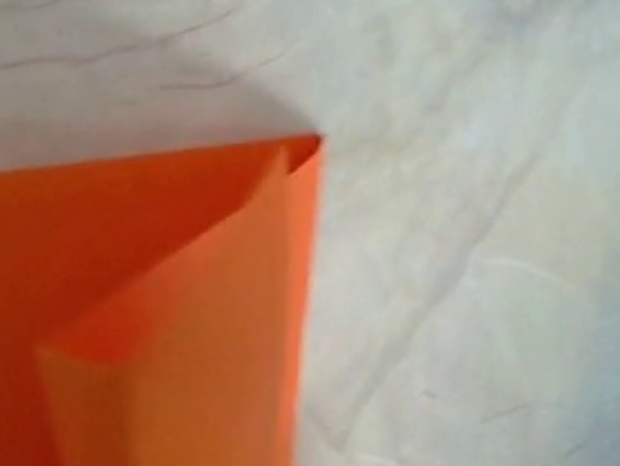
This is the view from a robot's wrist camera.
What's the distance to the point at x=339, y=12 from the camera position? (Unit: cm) approx. 10.9 cm
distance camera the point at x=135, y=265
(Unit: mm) approx. 88 mm
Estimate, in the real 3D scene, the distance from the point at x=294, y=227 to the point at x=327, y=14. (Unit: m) approx. 0.026 m
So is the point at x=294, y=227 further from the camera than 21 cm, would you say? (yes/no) no
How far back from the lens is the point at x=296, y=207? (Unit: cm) approx. 11.0 cm
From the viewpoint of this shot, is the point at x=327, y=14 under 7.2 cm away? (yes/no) no
